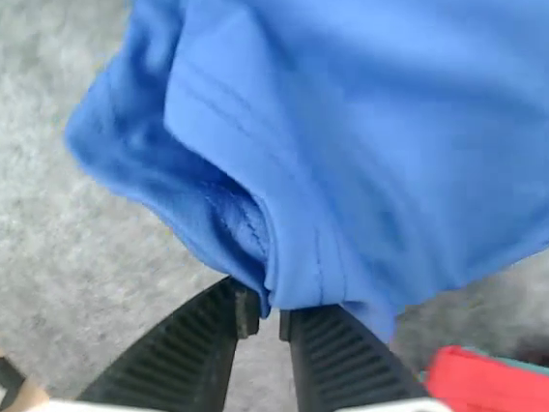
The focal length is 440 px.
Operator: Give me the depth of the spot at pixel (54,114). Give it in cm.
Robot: 15.0 cm
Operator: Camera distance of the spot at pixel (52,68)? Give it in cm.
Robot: 14.5 cm
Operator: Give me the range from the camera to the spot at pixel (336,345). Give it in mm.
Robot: 98 mm
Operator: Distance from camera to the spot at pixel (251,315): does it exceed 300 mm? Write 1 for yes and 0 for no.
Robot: 0
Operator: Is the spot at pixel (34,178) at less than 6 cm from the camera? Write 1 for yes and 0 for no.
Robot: 0
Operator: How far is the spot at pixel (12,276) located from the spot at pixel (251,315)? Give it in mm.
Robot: 103 mm
